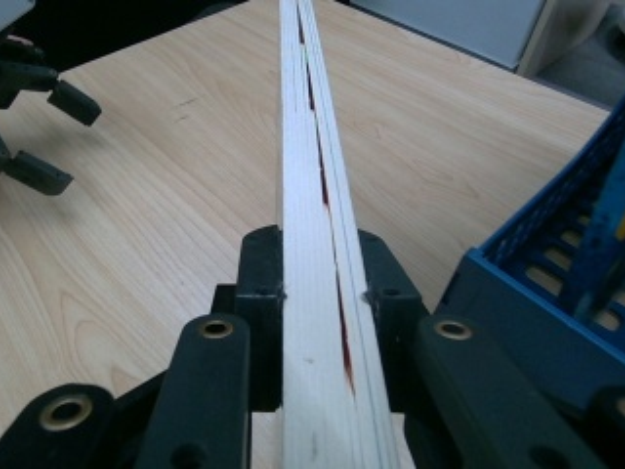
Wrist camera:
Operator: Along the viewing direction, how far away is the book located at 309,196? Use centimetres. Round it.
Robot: 10 cm
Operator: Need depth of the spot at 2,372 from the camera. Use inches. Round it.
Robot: 9 in
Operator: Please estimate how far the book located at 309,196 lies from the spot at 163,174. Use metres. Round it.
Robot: 0.28 m
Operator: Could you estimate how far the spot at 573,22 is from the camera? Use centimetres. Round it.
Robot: 156 cm
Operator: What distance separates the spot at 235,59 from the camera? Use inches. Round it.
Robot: 19 in
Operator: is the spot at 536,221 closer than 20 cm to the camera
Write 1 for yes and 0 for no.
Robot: 0
